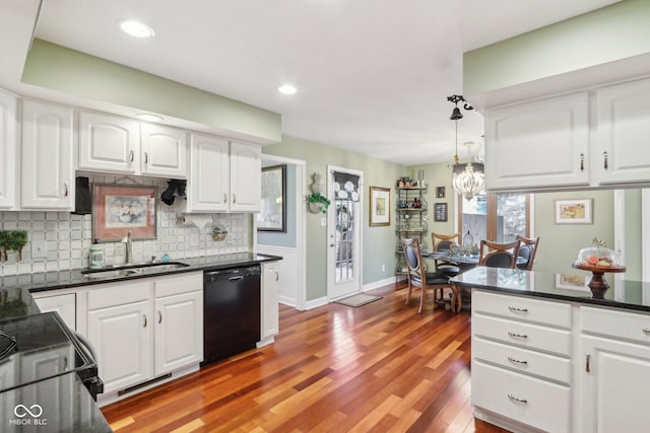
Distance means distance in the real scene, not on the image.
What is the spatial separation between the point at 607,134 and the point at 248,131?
8.81 ft

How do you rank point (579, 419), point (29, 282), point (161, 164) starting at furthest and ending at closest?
point (161, 164) > point (29, 282) > point (579, 419)

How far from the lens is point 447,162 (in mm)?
6188

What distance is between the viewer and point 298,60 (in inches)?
91.1

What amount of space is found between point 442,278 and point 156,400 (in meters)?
3.64

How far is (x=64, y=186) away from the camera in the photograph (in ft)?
7.50

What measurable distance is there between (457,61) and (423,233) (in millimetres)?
4513

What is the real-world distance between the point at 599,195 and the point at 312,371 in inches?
179

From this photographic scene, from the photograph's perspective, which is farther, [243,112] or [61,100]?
[243,112]

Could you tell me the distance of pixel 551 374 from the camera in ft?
6.10

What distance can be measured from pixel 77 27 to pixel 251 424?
258cm

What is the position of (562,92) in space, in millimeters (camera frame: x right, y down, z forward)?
(1445, -755, 2029)

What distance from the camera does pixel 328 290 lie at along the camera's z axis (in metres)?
4.96

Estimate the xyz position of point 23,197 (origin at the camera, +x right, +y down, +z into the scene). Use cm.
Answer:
(-193, -12, 213)

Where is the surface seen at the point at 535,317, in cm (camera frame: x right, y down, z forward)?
(121, 58, 191)

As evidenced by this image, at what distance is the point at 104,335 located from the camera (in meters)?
2.25

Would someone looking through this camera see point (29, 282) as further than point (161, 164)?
No

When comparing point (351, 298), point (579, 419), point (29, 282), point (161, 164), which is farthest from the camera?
point (351, 298)

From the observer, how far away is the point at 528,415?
6.34 ft

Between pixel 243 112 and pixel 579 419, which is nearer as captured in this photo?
pixel 579 419

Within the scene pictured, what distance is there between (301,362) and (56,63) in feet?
9.31

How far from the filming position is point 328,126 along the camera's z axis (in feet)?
13.0

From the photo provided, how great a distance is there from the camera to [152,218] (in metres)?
2.99
